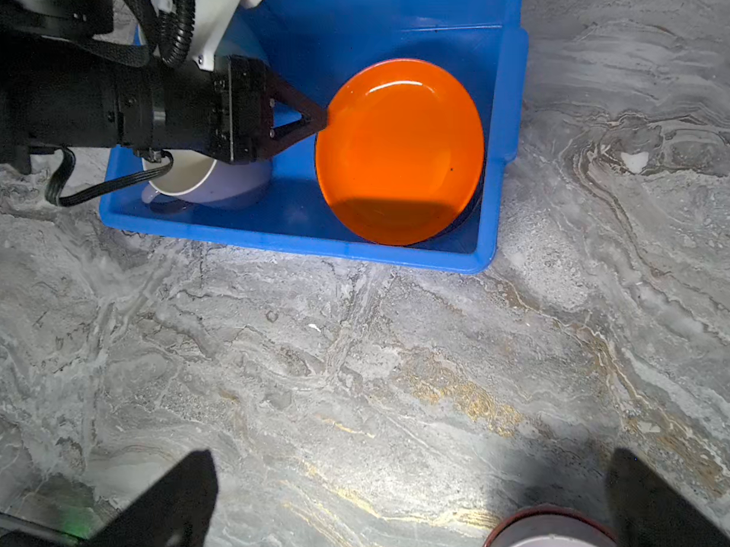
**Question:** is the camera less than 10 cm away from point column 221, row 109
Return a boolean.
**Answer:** False

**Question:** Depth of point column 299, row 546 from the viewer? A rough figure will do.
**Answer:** Depth: 40 cm.

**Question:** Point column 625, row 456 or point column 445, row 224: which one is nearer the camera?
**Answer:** That's point column 625, row 456.

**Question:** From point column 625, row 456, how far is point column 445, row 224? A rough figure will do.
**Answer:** 26 cm

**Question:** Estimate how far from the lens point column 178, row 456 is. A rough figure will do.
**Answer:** I'd say 47 cm.

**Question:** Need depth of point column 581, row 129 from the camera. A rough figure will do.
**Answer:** The camera is 33 cm from point column 581, row 129.

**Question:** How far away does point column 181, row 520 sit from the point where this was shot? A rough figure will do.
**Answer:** 9 cm, roughly.

